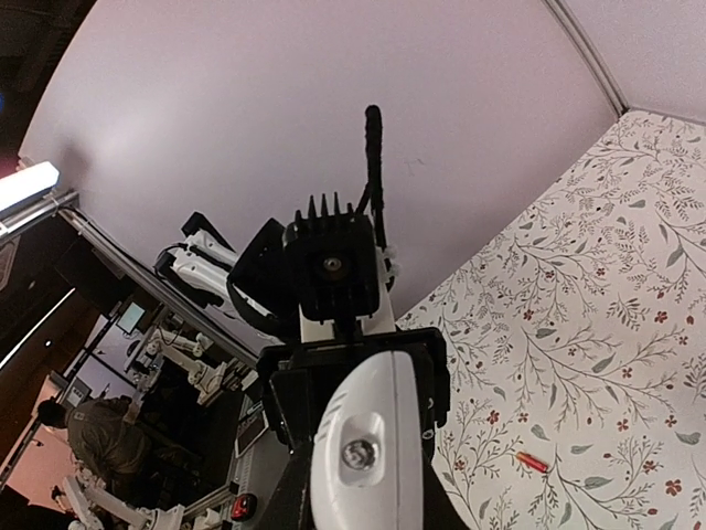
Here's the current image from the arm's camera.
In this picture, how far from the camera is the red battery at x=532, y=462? 35.6 centimeters
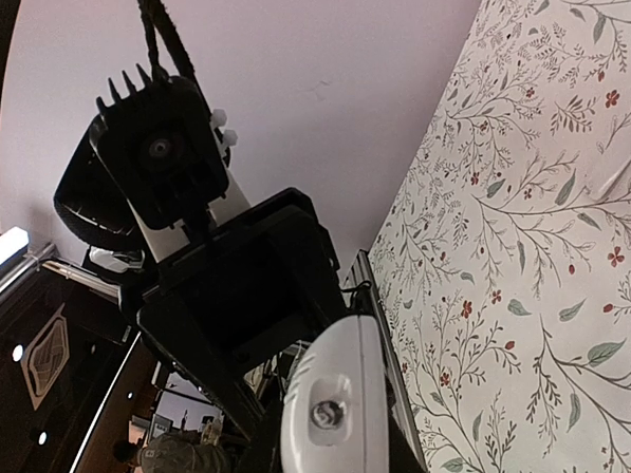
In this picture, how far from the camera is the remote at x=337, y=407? 5.6 centimeters
